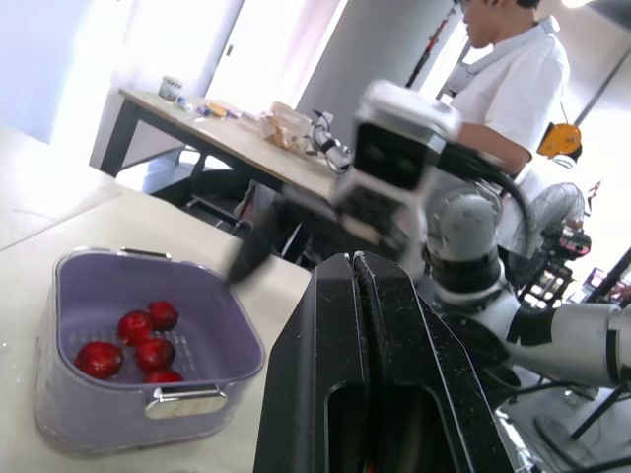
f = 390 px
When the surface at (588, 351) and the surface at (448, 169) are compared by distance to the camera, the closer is the surface at (448, 169).
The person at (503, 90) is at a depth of 92.4 centimeters.
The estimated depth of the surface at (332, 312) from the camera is 6.7 centimeters.
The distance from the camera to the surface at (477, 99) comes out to 96.3 centimeters.
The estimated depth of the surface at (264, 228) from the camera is 21.0 centimeters.
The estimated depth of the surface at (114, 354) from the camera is 29.0 centimeters.
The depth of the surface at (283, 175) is 124.8 centimeters.
